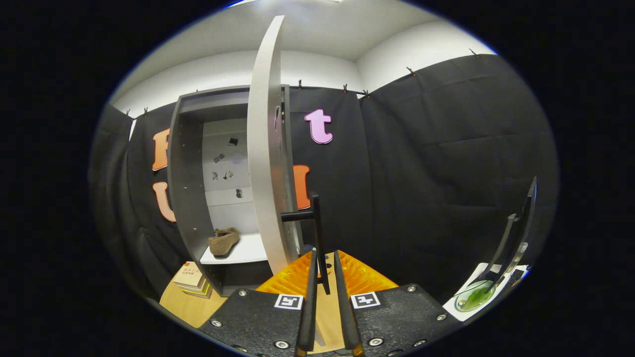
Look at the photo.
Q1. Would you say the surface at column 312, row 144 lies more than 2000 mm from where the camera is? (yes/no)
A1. No

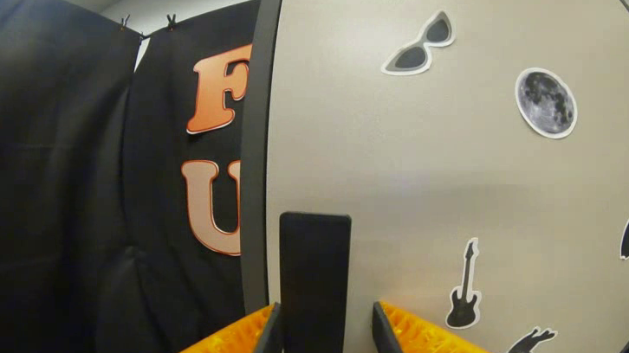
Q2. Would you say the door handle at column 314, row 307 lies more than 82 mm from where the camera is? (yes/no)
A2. Yes

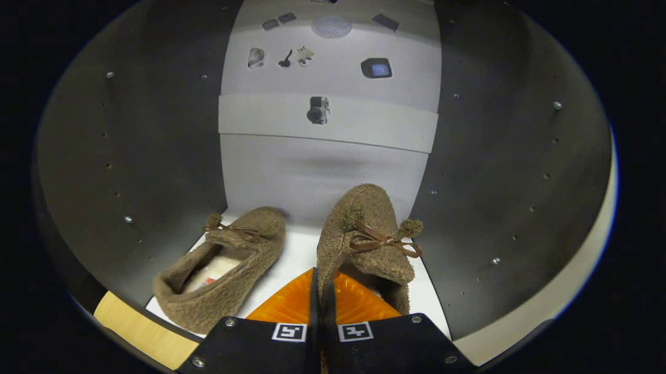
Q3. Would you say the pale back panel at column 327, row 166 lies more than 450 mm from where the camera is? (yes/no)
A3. No

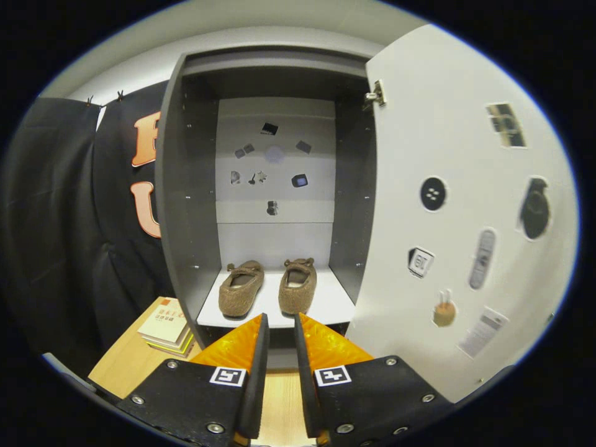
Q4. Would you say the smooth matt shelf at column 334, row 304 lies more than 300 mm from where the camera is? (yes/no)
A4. Yes

